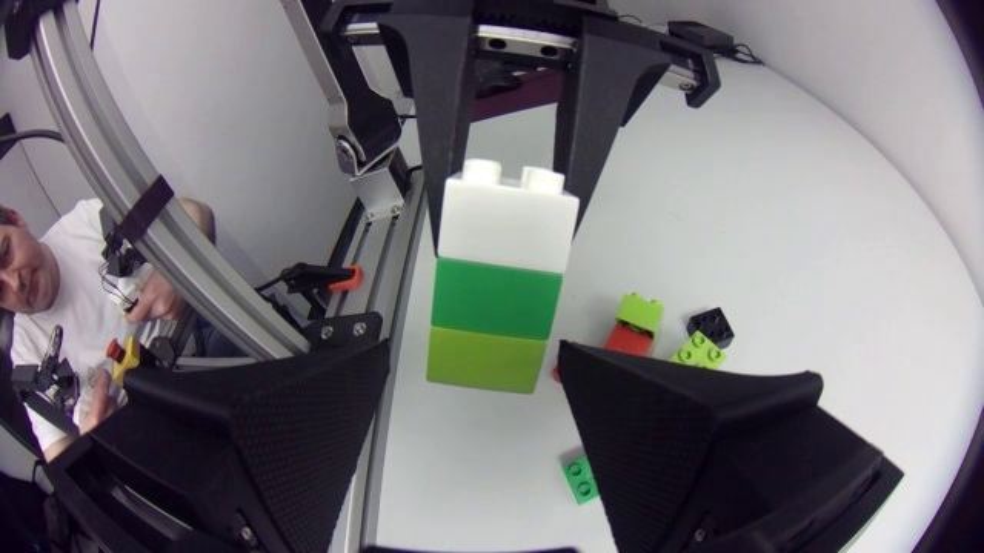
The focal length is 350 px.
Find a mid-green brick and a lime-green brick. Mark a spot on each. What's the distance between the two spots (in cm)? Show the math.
Mid-green brick: pixel (492, 297), depth: about 8.6 cm
Lime-green brick: pixel (491, 358), depth: about 9.1 cm
Difference across the image: about 1.7 cm
Depth difference = 9.1 - 8.6 = 0.5 cm
Distance = sqrt(difference across the image^2 + depth difference^2) = sqrt(1.7^2 + 0.5^2) = 1.8 cm
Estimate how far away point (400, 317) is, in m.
0.352
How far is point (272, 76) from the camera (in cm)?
134.2
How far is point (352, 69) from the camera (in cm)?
34.8
